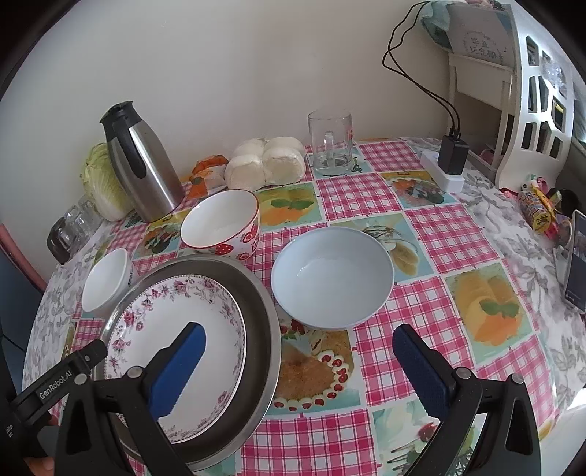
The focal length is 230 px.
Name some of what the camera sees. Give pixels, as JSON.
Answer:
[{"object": "glass mug", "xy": [332, 143]}]

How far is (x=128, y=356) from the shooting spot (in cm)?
18.2

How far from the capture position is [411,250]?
264 mm

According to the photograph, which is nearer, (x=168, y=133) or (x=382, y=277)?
(x=382, y=277)

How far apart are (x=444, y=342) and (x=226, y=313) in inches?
8.72

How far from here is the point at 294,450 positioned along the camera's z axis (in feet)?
0.48

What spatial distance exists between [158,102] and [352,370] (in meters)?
0.67

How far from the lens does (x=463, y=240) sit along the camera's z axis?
259 millimetres

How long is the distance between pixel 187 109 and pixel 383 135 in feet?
1.71

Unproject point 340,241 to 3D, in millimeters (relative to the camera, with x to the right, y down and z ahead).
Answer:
(46, -18, 235)

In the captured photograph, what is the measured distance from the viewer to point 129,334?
198mm

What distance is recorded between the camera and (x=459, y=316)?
0.644 ft

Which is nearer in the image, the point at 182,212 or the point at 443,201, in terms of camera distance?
the point at 443,201

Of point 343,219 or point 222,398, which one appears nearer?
point 222,398

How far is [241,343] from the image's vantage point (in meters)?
0.17

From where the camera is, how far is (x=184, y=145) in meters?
0.49

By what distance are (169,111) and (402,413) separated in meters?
0.71

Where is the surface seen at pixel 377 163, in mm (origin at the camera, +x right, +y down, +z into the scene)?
(166, -195, 413)
